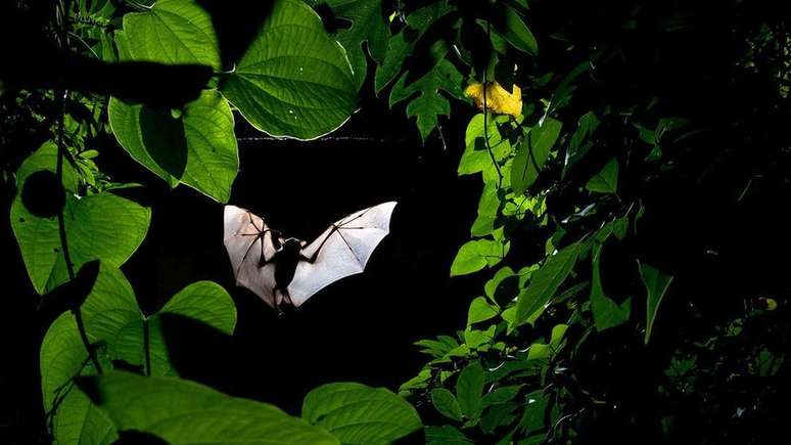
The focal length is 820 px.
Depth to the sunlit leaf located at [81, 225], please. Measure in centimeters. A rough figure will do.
Its depth is about 103 cm.
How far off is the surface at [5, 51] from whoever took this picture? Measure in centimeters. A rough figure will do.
Approximately 90 cm.
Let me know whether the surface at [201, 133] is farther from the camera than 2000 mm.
No.
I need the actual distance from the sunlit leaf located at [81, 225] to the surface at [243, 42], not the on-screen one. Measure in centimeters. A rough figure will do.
Around 31 cm.
